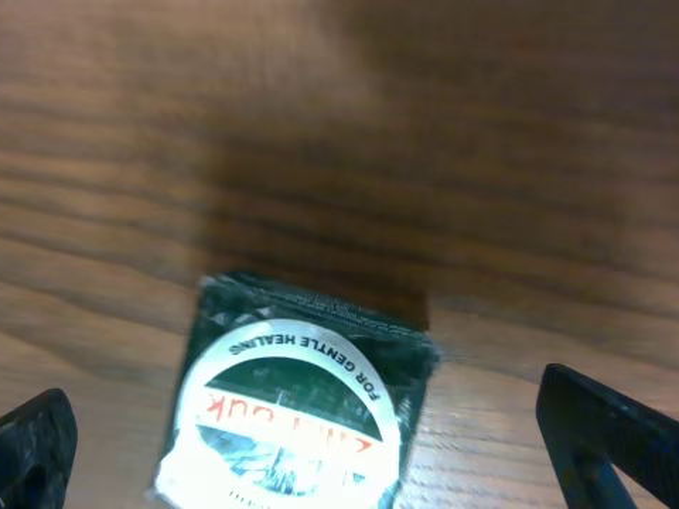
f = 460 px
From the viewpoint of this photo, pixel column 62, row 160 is 6 inches away.
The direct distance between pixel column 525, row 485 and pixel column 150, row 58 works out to 7 inches.
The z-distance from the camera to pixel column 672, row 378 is 5 inches.
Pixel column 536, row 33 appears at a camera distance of 5 inches.
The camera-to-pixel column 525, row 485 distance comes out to 5 inches.
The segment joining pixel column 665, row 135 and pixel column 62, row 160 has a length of 7 inches.
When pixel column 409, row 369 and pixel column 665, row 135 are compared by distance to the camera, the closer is pixel column 409, row 369.
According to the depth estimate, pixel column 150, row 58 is 5 inches from the camera.
